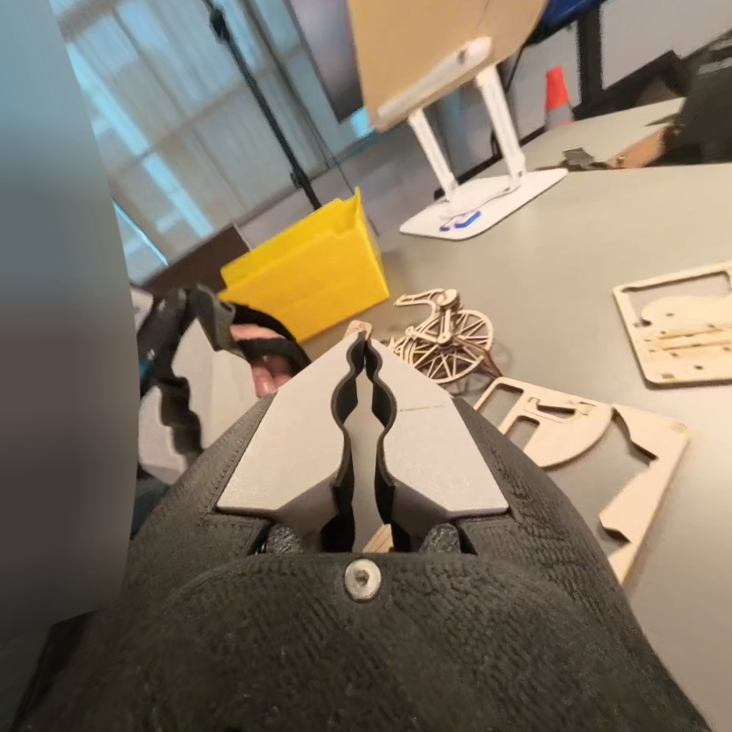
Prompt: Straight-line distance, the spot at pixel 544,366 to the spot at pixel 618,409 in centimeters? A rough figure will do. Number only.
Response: 5

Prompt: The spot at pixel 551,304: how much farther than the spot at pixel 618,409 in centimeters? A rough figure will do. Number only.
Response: 8

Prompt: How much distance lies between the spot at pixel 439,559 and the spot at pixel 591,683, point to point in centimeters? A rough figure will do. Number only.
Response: 2

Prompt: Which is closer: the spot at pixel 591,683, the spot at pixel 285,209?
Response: spot at pixel 591,683

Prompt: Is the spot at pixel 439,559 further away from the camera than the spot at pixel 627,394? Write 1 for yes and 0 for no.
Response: 0

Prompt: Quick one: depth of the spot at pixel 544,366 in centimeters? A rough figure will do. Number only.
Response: 19

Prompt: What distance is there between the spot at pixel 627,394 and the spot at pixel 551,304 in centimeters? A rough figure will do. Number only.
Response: 10

